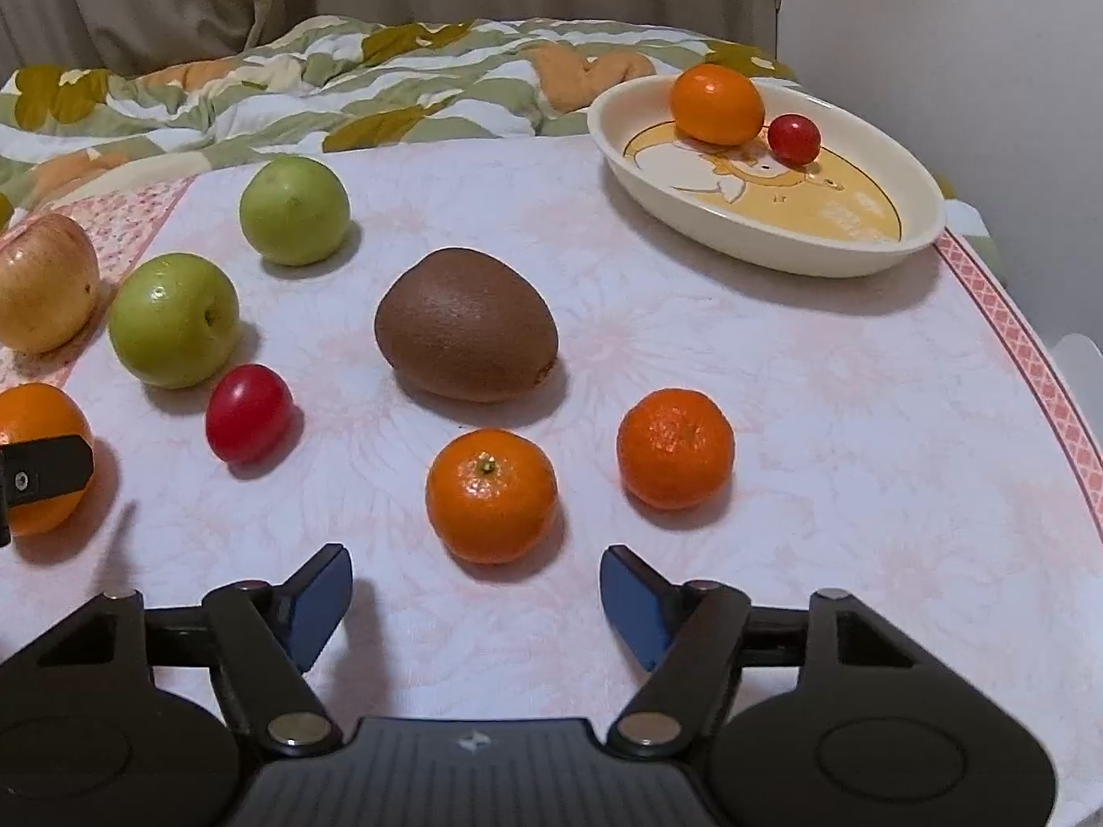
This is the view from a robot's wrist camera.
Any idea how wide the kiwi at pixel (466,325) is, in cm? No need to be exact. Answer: 6cm
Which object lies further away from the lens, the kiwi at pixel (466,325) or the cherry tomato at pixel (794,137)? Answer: The cherry tomato
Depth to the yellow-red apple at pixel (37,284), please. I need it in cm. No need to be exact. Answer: 22cm
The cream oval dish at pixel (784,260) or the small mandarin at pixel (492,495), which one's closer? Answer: The small mandarin
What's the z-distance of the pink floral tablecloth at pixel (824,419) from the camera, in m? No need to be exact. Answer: 0.19m
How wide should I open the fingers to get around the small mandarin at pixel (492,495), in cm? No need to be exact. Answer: 4cm
